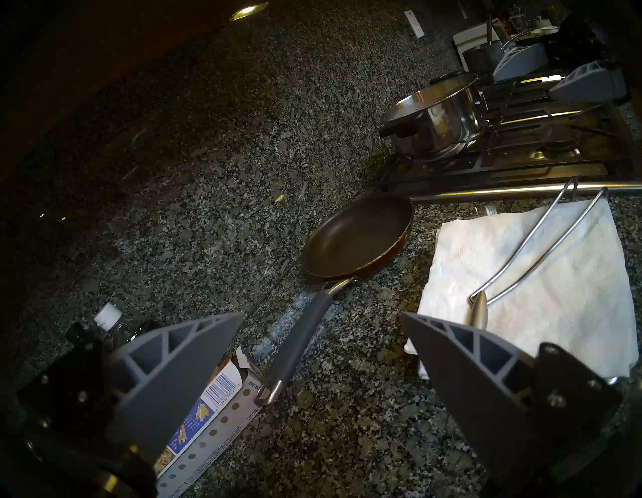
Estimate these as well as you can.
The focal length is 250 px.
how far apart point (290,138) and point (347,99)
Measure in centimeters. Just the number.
21.2

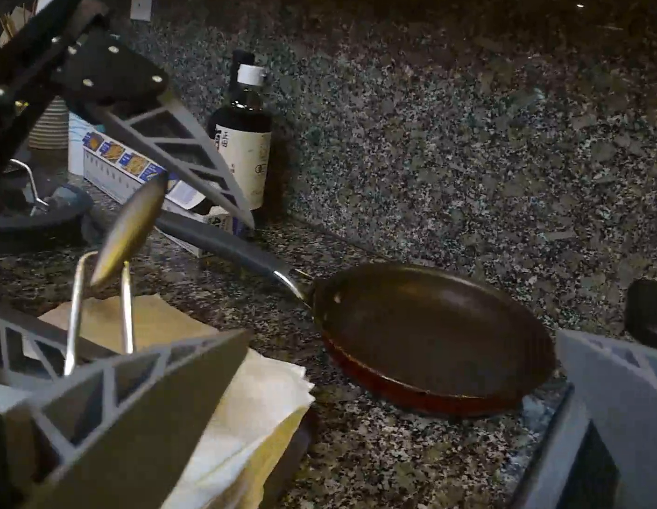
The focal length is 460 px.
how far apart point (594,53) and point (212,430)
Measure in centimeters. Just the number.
44.3

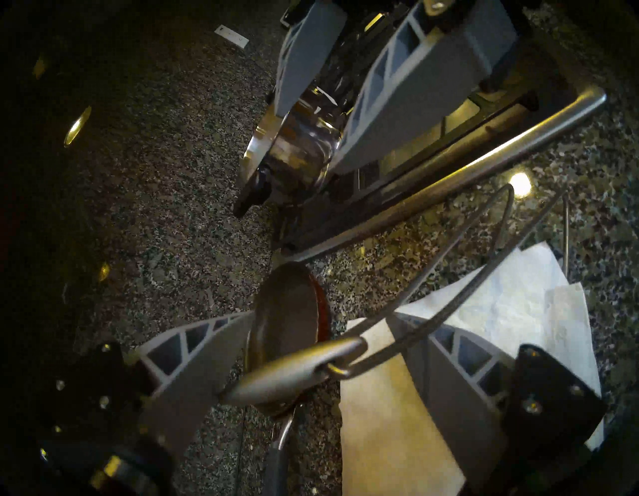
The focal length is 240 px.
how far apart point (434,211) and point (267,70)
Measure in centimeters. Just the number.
80.8

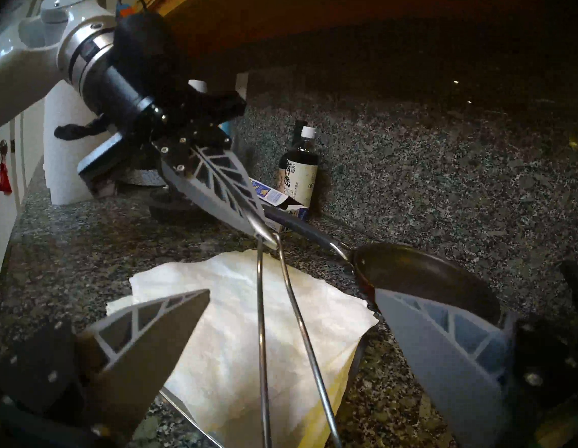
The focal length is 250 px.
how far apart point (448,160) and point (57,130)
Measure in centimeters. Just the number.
53.6

